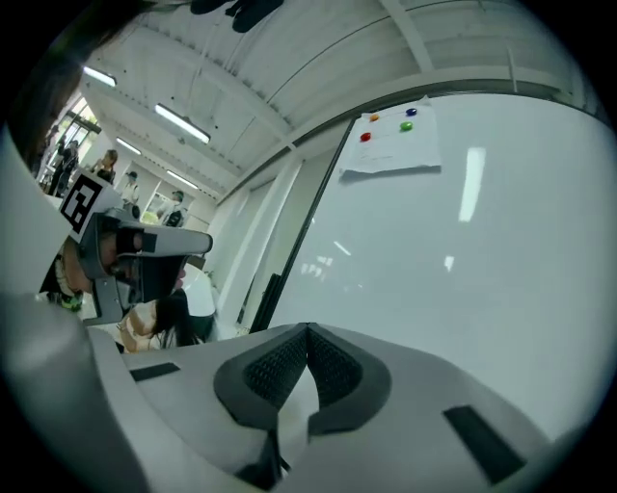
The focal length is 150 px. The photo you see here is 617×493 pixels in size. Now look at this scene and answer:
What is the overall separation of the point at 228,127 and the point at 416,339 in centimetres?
307.3

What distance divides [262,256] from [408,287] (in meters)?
1.601

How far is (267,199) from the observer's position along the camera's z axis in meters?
1.666

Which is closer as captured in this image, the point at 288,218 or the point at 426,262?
the point at 426,262

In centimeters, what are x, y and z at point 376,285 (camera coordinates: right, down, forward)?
(8.4, 4.4, 16.6)

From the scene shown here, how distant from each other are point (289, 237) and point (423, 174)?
1223 mm

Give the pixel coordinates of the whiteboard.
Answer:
[464, 290]

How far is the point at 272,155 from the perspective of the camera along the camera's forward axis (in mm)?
1999

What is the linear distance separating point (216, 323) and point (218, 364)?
1.761 metres

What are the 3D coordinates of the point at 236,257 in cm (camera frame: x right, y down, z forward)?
(-84.6, 9.8, 161.4)

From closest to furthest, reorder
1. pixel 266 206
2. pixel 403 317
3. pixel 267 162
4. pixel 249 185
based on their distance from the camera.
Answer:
pixel 403 317 → pixel 266 206 → pixel 267 162 → pixel 249 185

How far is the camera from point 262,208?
5.440ft

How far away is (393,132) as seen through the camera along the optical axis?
0.246 meters

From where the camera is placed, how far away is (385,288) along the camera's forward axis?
15.7 centimetres

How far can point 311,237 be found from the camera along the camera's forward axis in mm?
278

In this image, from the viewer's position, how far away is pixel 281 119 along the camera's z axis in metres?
1.497

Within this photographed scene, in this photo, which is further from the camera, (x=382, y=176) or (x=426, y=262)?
(x=382, y=176)

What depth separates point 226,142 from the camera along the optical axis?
219.0 cm
